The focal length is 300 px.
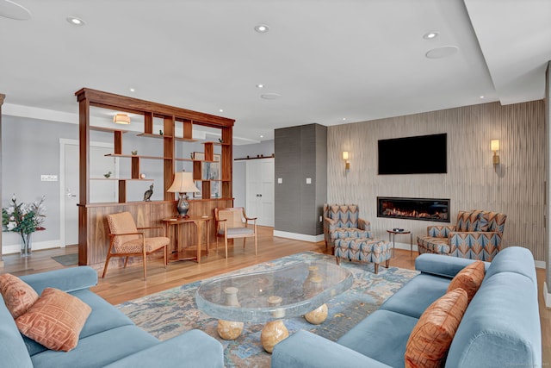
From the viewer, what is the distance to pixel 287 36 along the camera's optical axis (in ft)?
8.99

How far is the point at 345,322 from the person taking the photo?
265 cm

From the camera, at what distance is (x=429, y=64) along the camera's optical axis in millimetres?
3352

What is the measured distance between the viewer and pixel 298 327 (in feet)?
8.33

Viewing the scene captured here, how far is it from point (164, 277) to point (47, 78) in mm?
2955

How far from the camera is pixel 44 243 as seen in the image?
5684 mm

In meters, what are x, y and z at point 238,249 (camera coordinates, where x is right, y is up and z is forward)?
(-0.71, -1.24, 5.71)

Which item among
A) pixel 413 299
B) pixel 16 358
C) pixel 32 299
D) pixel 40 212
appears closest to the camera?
pixel 16 358

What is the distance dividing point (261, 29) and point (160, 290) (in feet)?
9.74

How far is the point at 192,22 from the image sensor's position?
8.30 feet

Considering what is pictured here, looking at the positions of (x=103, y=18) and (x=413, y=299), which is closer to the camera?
(x=413, y=299)

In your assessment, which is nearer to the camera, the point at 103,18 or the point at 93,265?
the point at 103,18

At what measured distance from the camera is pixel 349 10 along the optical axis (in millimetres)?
2344

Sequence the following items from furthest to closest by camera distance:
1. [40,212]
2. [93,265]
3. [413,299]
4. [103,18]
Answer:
[40,212], [93,265], [103,18], [413,299]

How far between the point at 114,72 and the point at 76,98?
1.56 m

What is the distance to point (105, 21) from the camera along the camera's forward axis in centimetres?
252

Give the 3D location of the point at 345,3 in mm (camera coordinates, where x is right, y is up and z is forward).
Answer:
(524, 1344, 2256)

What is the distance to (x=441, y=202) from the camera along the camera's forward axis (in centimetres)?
537

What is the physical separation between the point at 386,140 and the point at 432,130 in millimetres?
832

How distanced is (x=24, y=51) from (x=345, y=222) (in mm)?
5284

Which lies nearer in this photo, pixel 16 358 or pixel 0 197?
pixel 16 358

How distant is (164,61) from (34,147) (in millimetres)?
3969

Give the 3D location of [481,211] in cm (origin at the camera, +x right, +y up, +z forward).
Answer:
(322, -43, 472)
